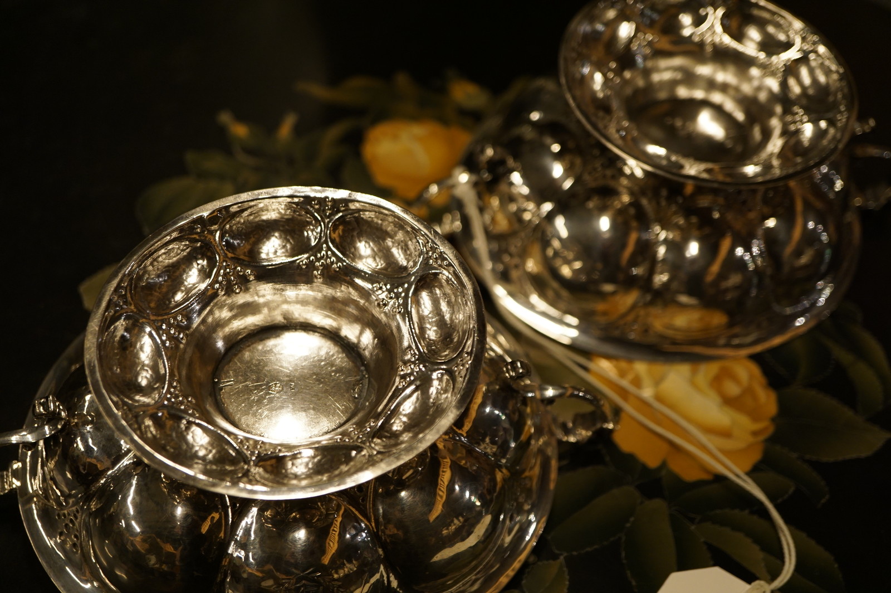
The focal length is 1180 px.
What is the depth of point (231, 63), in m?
0.41
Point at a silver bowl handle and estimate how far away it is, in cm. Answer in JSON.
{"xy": [564, 392], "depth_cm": 30.9}
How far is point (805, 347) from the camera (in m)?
0.36
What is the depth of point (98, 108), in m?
0.40
